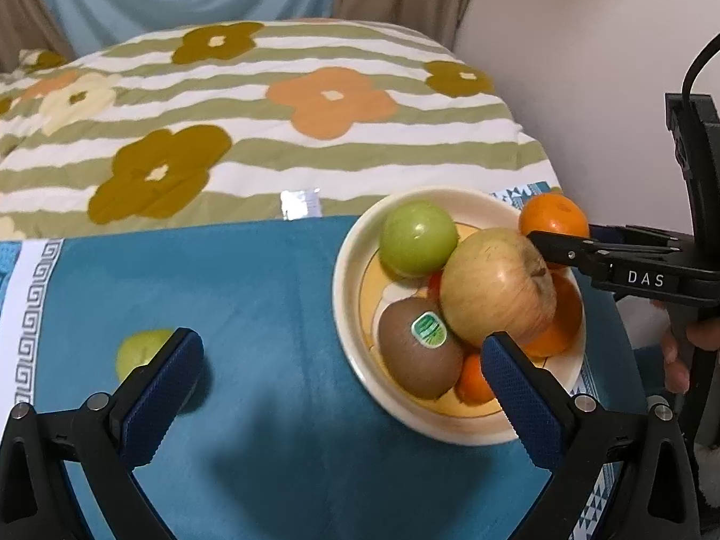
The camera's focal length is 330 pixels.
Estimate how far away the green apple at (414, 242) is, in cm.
22.6
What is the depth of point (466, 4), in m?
0.984
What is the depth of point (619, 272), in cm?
12.2
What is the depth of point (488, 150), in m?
0.628
